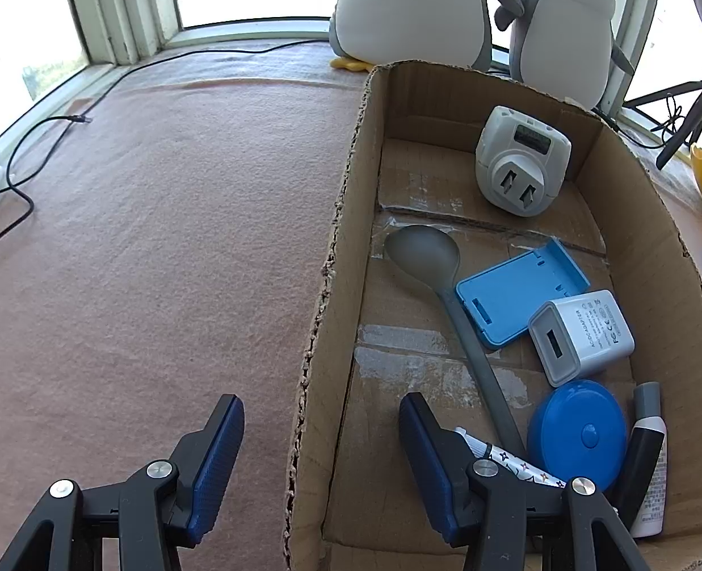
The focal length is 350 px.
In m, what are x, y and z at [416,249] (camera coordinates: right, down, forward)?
(0.032, -0.018, 0.171)

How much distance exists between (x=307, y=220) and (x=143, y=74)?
1.296 ft

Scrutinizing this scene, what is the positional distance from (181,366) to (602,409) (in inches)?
7.21

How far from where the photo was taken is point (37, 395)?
0.386 ft

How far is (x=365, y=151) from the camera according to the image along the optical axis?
0.14 meters

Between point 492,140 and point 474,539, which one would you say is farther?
point 492,140

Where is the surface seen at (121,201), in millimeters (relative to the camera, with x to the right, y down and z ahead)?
(-154, -60, 197)

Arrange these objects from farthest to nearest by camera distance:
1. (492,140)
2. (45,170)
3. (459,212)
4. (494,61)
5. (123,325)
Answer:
1. (494,61)
2. (45,170)
3. (459,212)
4. (492,140)
5. (123,325)

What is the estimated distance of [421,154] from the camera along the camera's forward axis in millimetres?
222

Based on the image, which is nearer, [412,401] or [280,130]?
[412,401]

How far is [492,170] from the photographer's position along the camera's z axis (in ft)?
0.55

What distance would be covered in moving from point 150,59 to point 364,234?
508 mm

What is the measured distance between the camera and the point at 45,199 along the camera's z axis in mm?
203

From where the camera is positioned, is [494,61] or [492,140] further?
[494,61]

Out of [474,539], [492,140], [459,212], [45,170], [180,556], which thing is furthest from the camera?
[45,170]

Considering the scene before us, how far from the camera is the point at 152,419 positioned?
122 millimetres

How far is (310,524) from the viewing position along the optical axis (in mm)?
76

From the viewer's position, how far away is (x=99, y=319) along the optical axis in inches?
5.74

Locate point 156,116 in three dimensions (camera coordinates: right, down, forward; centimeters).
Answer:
(-17.9, -16.5, 26.7)

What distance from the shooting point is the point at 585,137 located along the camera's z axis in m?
0.19

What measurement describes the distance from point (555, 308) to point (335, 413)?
0.10 m

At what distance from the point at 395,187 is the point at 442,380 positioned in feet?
0.37

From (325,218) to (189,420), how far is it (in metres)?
0.12
